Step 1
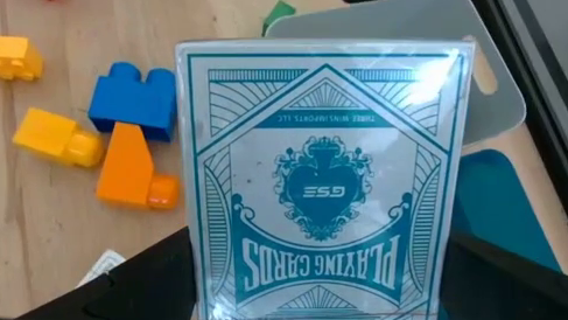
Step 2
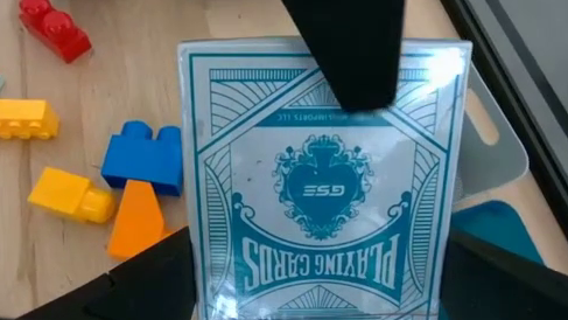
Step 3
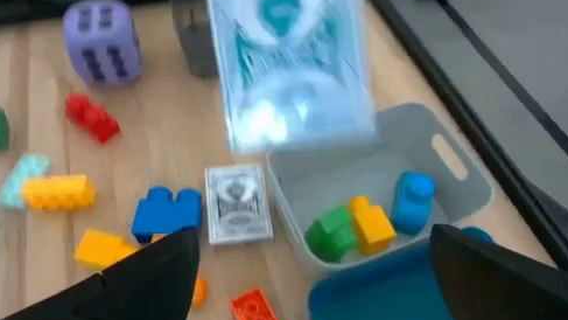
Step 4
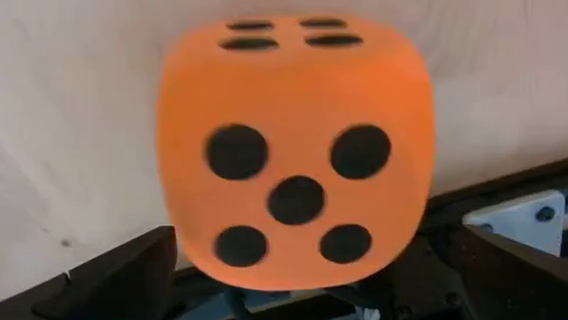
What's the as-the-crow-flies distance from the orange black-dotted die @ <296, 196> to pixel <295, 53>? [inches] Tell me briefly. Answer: Best guess: 1.5 in.
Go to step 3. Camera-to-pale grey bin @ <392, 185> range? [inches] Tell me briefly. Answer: Roughly 17.7 in from the viewpoint.
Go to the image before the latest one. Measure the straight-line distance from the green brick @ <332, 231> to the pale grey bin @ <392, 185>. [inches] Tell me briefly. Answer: Roughly 5.5 in in a straight line.
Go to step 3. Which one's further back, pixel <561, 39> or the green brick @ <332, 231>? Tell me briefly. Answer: I'd go with pixel <561, 39>.
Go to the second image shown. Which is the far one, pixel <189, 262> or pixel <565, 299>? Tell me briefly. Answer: Farther: pixel <189, 262>
